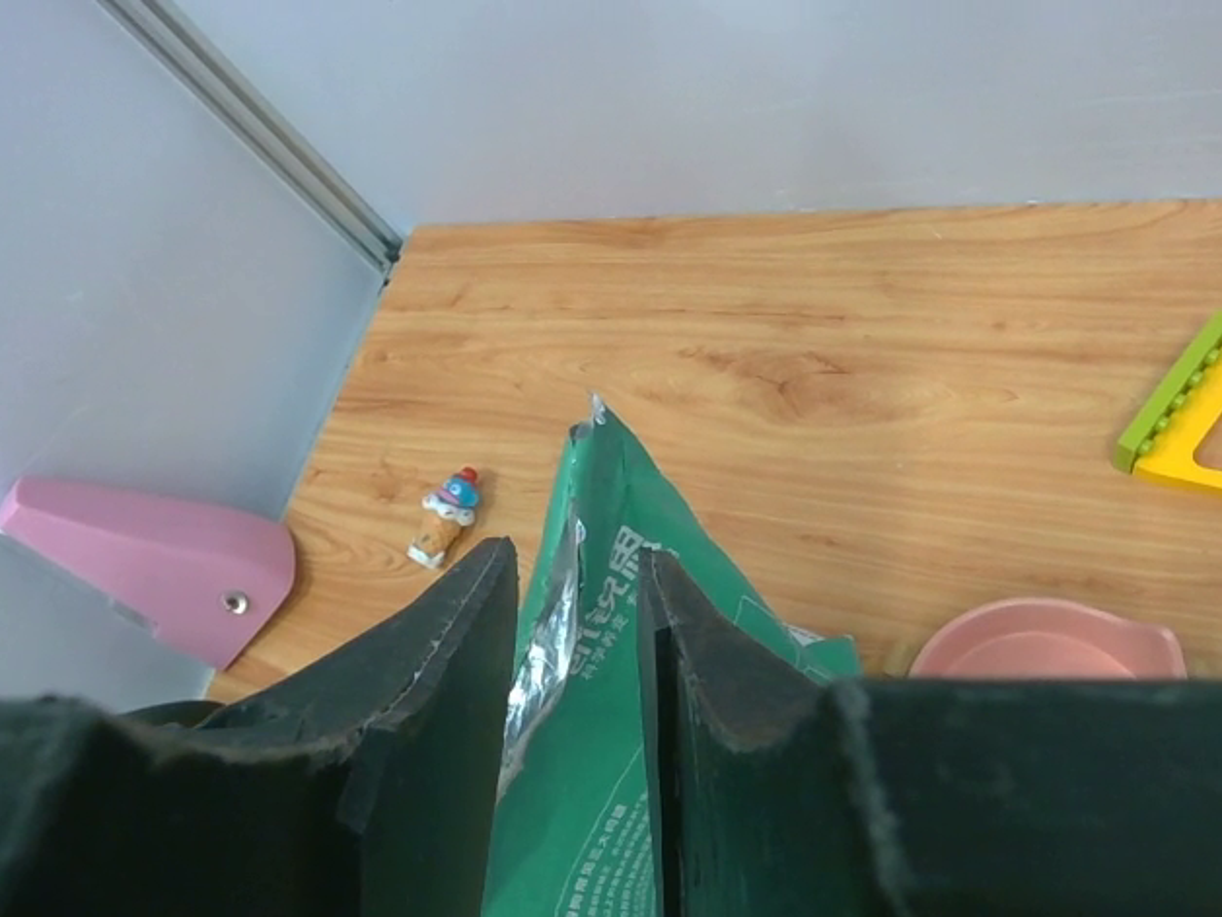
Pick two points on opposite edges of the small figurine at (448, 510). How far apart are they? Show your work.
Actual span ≈ 7.9 cm
Opposite edges: (412, 558), (475, 475)
Span in pixels = √((475 - 412)² + (558 - 475)²) = 104 px
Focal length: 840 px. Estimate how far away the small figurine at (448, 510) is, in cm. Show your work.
Depth = focal length · actual span / span in pixels = 840 · 7.9 / 104 = 63.8 cm
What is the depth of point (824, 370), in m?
0.578
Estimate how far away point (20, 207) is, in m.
0.588
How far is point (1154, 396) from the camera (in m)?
0.453
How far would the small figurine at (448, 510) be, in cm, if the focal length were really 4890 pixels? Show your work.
Depth = focal length · actual span / span in pixels = 4890 · 7.9 / 104 = 371.5 cm
